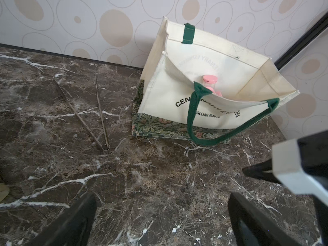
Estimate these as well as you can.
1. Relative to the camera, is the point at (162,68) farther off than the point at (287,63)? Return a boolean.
False
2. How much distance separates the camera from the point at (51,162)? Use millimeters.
281 mm.
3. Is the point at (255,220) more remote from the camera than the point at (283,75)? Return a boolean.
False
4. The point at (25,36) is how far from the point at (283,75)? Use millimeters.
1049 mm.
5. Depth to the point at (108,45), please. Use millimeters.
479 mm.
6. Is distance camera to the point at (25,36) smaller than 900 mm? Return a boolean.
True
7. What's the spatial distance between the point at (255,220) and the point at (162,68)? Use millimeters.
211 mm.
